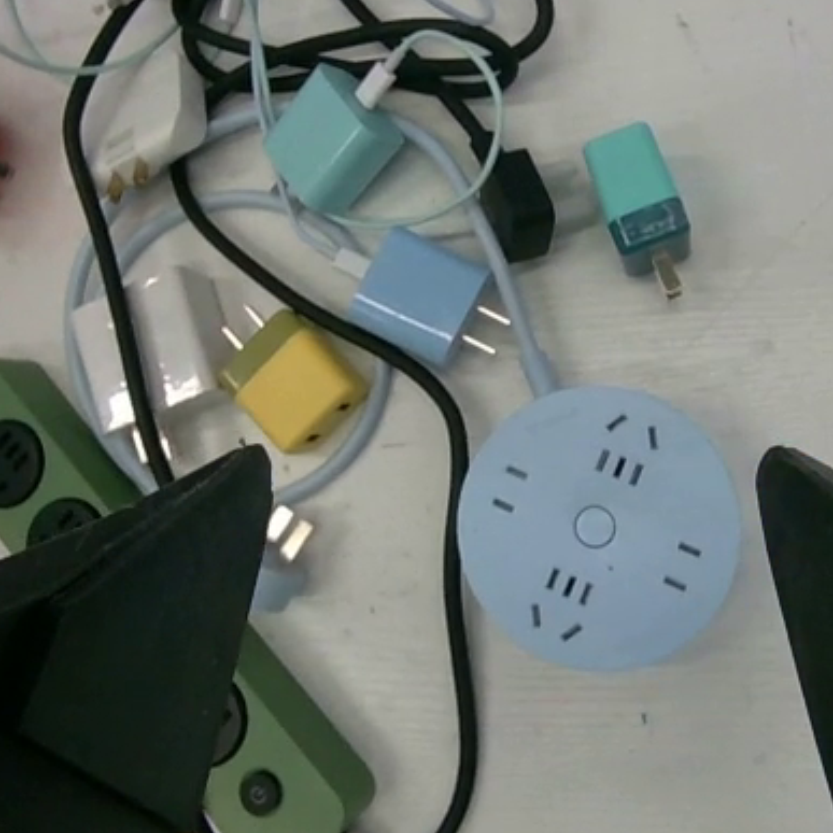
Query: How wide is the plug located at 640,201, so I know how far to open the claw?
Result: 2.6 cm
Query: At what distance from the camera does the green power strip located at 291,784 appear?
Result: 30.8 cm
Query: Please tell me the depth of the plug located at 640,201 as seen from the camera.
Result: 29.3 cm
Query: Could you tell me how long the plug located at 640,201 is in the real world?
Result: 6.3 cm
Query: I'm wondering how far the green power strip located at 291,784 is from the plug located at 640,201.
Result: 24.5 cm
